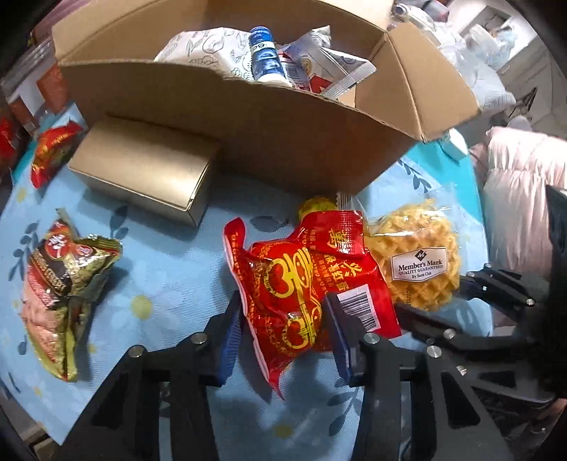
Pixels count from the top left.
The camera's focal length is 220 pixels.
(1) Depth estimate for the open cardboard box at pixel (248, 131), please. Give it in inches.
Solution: 3.8
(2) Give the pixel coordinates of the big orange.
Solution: no big orange in view
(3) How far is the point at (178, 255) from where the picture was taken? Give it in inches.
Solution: 4.8
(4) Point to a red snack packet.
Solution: (301, 284)
